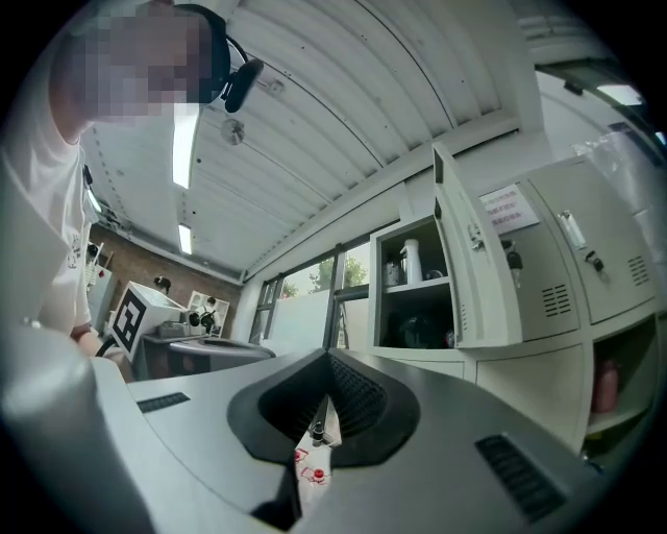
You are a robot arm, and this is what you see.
The surface at 261,231 — depth? About 243 centimetres.
The open door at 474,262 — depth? About 22 centimetres.
The surface at 252,248 — depth? About 298 centimetres.
The surface at 250,331 — depth? About 342 centimetres.
